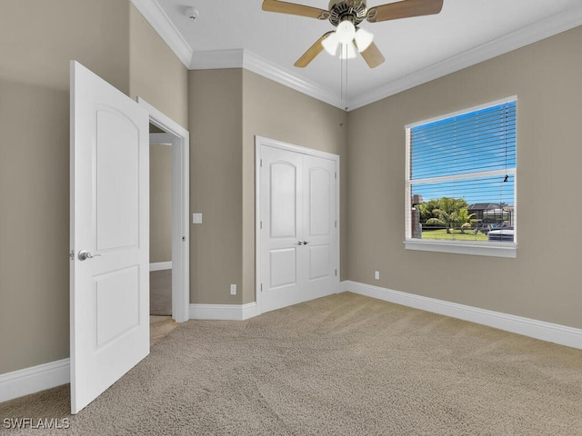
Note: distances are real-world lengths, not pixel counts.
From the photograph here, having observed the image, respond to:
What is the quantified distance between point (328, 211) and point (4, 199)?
3.52 meters

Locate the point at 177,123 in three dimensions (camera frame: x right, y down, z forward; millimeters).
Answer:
(-1193, -1001, 3174)

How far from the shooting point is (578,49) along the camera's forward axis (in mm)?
2652

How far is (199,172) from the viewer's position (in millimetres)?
3412

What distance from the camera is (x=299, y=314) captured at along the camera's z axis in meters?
3.62

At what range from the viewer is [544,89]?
283 cm

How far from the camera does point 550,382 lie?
2.12 m

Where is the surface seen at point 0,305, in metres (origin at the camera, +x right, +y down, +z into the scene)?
(-1.80, 0.54, 1.86)

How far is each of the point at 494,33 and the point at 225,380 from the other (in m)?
3.96

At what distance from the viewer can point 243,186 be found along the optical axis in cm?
343

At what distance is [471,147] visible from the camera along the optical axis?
3418 mm

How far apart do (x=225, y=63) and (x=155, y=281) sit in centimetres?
408

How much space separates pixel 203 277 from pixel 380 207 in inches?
101

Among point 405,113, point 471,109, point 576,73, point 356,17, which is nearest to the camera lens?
point 356,17

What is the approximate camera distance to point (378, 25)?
2.88 m

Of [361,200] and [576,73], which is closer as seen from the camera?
[576,73]

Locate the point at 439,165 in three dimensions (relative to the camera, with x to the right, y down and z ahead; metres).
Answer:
(1.84, -0.65, 3.73)

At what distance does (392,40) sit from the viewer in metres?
3.12

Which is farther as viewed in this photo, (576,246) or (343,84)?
(343,84)

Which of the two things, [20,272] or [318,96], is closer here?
[20,272]

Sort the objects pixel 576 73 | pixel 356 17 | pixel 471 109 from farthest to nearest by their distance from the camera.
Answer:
1. pixel 471 109
2. pixel 576 73
3. pixel 356 17

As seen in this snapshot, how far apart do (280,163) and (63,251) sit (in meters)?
2.47

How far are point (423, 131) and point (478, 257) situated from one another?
1.69 metres
